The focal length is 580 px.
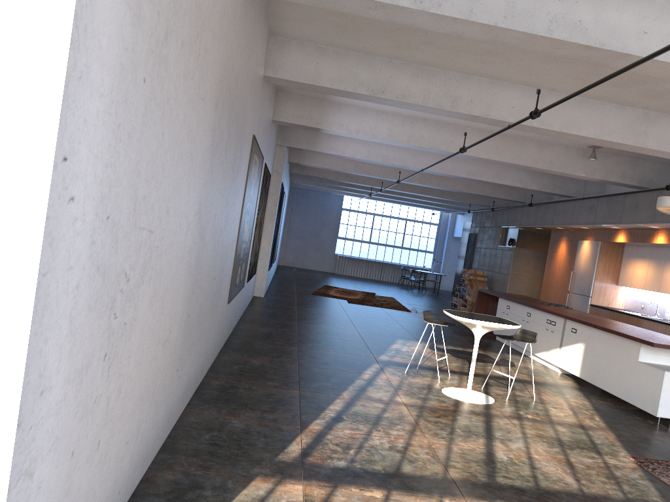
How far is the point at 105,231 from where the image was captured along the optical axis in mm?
2084

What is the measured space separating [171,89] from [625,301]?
12.2 metres

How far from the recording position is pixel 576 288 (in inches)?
525

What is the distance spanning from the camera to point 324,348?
8.38 metres

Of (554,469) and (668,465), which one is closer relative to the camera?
(554,469)

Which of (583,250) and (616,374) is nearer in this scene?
(616,374)

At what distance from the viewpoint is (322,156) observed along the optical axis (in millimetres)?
15977

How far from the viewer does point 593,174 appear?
35.6 feet

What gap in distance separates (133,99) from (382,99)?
5641mm

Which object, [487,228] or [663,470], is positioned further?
[487,228]

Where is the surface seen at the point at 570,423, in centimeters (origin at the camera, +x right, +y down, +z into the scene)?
(231, 175, 635)

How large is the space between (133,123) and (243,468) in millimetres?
2483

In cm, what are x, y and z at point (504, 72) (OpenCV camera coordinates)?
(181, -238, 723)

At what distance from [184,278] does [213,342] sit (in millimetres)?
2567

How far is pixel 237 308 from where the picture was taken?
8.97 m

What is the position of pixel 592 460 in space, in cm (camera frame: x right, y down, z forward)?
(208, 176, 516)

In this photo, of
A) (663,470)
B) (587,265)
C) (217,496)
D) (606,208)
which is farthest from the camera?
(587,265)

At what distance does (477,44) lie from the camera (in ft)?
21.0

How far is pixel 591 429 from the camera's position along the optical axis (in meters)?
6.24

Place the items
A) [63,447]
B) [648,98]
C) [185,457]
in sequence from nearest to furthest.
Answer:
[63,447] < [185,457] < [648,98]

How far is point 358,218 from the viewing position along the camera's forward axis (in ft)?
87.1

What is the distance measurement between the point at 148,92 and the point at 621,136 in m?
7.06

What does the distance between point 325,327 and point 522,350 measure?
3782 mm
